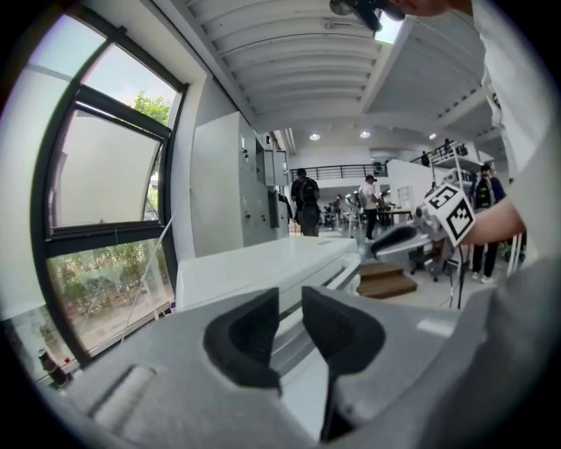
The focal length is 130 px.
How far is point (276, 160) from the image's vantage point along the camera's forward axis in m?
1.316

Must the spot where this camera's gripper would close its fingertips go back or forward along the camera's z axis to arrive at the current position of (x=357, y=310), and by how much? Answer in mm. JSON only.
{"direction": "back", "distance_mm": 56}

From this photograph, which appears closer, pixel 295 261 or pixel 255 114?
pixel 295 261

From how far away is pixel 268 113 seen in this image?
5.980 ft

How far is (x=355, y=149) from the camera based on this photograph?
535.5 cm

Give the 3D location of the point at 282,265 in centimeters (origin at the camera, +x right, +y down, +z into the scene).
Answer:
(-0.7, 7.3, 22.1)

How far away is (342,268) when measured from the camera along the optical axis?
0.288m

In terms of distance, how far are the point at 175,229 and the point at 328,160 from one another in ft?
20.787

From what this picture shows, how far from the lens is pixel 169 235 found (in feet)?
2.769

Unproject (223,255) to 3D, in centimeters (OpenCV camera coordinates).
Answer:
(-16.2, 8.3, 31.2)

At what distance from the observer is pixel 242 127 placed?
0.785 m

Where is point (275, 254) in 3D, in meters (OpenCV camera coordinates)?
(-0.025, 0.071, 0.290)

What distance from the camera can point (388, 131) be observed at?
182.07 inches

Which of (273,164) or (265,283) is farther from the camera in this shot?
(273,164)

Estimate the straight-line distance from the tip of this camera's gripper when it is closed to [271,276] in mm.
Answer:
82

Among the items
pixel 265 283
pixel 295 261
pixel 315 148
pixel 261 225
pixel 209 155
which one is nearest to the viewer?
pixel 265 283

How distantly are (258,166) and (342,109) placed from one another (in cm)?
166.4

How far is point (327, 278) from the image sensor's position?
24.3 centimetres

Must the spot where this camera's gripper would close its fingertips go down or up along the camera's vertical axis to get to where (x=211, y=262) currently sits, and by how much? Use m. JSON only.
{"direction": "down", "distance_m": 0.033}

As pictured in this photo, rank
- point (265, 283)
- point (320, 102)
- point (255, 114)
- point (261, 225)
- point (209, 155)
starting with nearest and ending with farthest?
point (265, 283) < point (209, 155) < point (261, 225) < point (320, 102) < point (255, 114)

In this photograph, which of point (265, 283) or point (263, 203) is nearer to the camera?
point (265, 283)

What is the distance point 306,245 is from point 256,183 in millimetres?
840

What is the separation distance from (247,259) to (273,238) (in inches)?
44.82

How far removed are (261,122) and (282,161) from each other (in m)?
1.211

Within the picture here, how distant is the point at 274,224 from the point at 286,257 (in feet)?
3.642

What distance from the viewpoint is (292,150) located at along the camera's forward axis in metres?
5.875

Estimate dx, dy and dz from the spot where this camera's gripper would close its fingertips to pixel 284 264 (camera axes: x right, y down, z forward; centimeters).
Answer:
(-1.3, 1.9, 11.6)
